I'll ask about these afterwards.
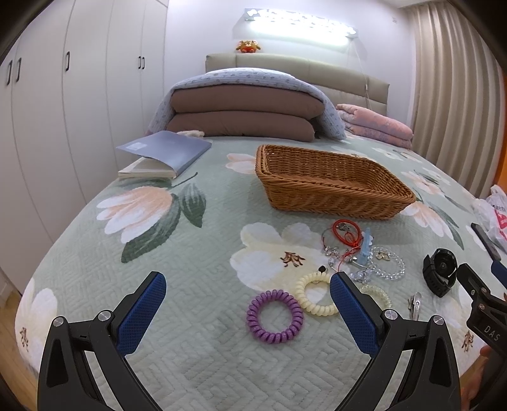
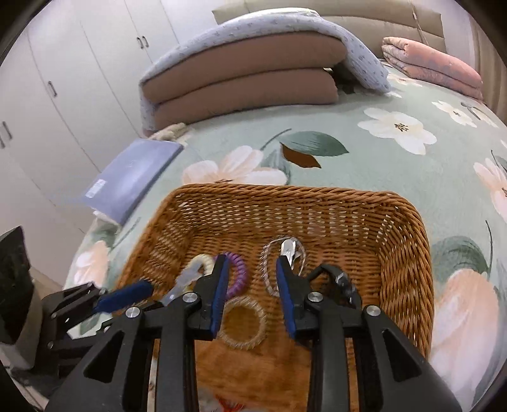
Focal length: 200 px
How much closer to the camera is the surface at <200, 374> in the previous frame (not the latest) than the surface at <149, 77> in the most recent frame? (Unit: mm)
328 mm.
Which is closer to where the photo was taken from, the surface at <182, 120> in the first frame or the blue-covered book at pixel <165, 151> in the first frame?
The blue-covered book at pixel <165, 151> in the first frame.
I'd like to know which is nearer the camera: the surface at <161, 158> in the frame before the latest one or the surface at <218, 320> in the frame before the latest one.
The surface at <218, 320> in the frame before the latest one.
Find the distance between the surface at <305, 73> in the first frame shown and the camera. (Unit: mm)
1359 mm.
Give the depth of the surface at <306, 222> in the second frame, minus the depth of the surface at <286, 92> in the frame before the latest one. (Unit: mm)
-461 mm.
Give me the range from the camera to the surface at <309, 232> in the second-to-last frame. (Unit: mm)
261 mm.
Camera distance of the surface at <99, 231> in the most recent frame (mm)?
351 mm.
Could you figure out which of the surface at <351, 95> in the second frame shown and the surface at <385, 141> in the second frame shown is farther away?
The surface at <351, 95> in the second frame shown.
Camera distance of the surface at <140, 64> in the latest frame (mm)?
967 mm.
